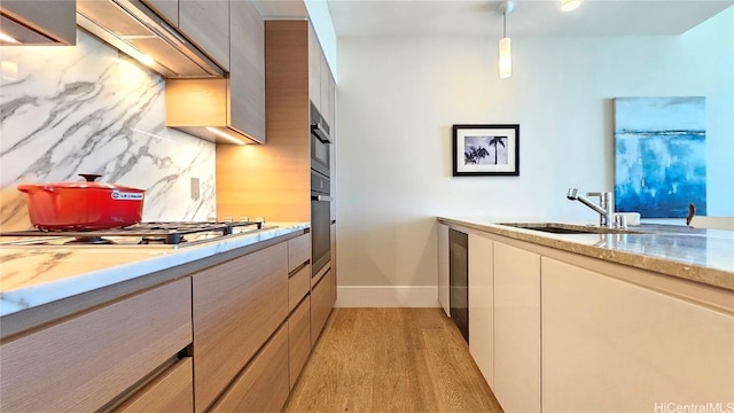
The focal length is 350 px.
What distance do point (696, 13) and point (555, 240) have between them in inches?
133

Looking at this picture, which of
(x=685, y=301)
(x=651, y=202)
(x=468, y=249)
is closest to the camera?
(x=685, y=301)

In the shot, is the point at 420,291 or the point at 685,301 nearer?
the point at 685,301

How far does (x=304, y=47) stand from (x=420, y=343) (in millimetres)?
2022

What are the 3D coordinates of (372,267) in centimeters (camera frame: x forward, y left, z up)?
(333, -5, -58)

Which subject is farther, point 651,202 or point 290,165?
point 651,202

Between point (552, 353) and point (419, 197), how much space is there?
2.38 m

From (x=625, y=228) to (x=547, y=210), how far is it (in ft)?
6.21

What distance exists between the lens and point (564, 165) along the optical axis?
10.8 feet

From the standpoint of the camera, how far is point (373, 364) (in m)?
2.08

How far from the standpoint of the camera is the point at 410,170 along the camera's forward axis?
10.9 feet

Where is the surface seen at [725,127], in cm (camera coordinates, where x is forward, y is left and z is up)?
(325, -331, 73)

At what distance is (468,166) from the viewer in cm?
329

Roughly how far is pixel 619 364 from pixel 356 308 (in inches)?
107

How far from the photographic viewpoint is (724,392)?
1.64 ft

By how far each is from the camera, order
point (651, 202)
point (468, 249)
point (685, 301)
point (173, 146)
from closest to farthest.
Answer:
point (685, 301), point (173, 146), point (468, 249), point (651, 202)

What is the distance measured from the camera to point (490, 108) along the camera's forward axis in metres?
3.31

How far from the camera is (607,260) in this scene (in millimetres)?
754

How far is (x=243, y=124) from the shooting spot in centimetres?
172

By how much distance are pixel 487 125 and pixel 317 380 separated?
2599 mm

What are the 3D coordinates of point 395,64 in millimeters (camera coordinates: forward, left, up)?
(3334, -266, 1342)

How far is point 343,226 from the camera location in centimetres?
333

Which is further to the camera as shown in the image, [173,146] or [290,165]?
[290,165]
